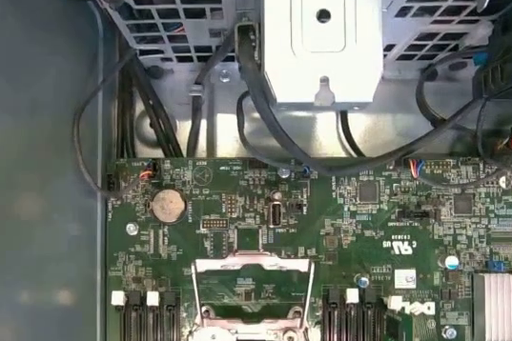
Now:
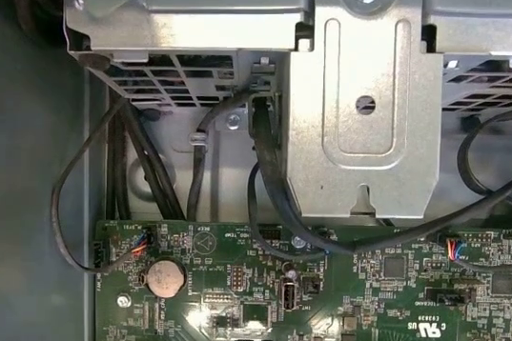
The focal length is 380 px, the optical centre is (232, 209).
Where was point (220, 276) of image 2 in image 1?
[216, 204]
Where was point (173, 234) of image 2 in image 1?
[174, 169]
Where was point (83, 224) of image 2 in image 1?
[97, 158]
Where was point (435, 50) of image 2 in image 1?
out of view
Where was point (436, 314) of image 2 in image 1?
[407, 233]
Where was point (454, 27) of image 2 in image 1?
out of view
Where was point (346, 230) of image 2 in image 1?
[323, 160]
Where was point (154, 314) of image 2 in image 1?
[159, 240]
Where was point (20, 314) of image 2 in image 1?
[49, 200]
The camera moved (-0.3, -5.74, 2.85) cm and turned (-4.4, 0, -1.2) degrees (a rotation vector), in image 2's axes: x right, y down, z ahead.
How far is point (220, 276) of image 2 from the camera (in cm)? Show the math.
In image 1: (216, 204)
Lens distortion: small
Corrected for the turn = (216, 204) rotated by (4.4, 0, 1.2) degrees = (216, 174)
Parallax in y = 174 − 276 = -102 px
Pixels from centre = 174 − 209 = -35 px
Depth = (focal length × move down − pixels from centre × move ahead) ÷ parallax = (380 × (-5.74) − (-35) × 2.85) ÷ (-102) = (-2181.2 − (-99.75)) ÷ (-102) = -2081.45 ÷ (-102) = 20.4 cm
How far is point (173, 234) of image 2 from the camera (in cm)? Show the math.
In image 1: (174, 169)
Lens distortion: small
Corrected for the turn = (174, 169) rotated by (4.4, 0, 1.2) degrees = (175, 138)
Parallax in y = 138 − 234 = -96 px
Pixels from centre = 138 − 209 = -71 px
Depth = (focal length × move down − pixels from centre × move ahead) ÷ parallax = (380 × (-5.74) − (-71) × 2.85) ÷ (-96) = (-2181.2 − (-202.35)) ÷ (-96) = -1978.85 ÷ (-96) = 20.6 cm
